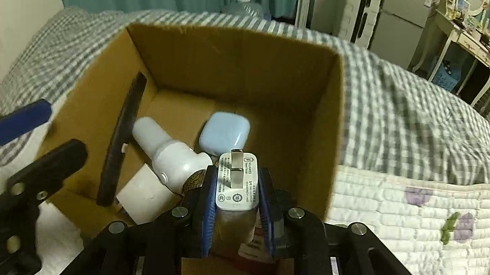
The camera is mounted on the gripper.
Suppose a depth sensor read the white bottle at column 166, row 151 as exactly as far away as the white charger plug, and the reading for the white charger plug was accurate. Was the reading for the white bottle at column 166, row 151 too high or too low? -> too low
Suppose the black remote gets towed away from the white charger plug. Which side of the black remote is at the back, right or left? -> right
Pulling the white bottle at column 166, row 151 to centre it in the picture: is the leading edge its right or left side? -> right
If the camera pans steadily, which direction, right or left, keeps the white bottle at column 166, row 151 in view the longest? -> left
If we cropped this photo down to only its right half, would the black remote still be in it? -> no
